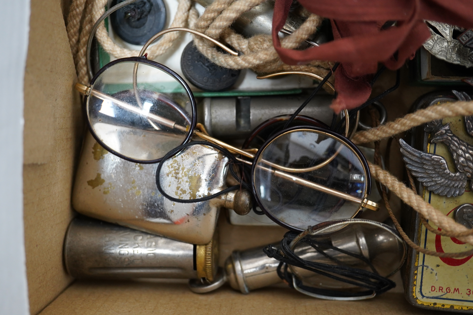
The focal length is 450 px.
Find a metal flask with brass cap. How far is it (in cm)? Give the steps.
Pixel: (143, 197)
Edges: (75, 183), (251, 204)
Size in pixels = √((251 − 75)² + (204 − 183)²) = 177 px
Actual size ≈ 7.3 cm
Depth = focal length × actual size ÷ size in pixels = 450 × 7.3 ÷ 177 = 18.6 cm
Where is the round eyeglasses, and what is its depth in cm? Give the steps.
Pixel: (277, 167)
Edges: (76, 85), (376, 205)
Size in pixels = √((376 − 76)² + (205 − 85)²) = 323 px
Actual size ≈ 12.6 cm
Depth = focal length × actual size ÷ size in pixels = 450 × 12.6 ÷ 323 = 17.6 cm
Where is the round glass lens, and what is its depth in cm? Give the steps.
Pixel: (355, 244)
Edges: (290, 266), (403, 244)
Size in pixels = √((403 − 290)² + (266 − 244)²) = 115 px
Actual size ≈ 4.8 cm
Depth = focal length × actual size ÷ size in pixels = 450 × 4.8 ÷ 115 = 18.8 cm
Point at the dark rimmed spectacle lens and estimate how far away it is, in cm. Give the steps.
Pixel: (308, 178)
Edges: (252, 175), (369, 183)
Size in pixels = √((369 − 252)² + (183 − 175)²) = 117 px
Actual size ≈ 4.5 cm
Depth = focal length × actual size ÷ size in pixels = 450 × 4.5 ÷ 117 = 17.3 cm
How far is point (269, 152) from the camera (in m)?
0.170
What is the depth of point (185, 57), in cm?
19.0
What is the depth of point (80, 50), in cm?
18.4
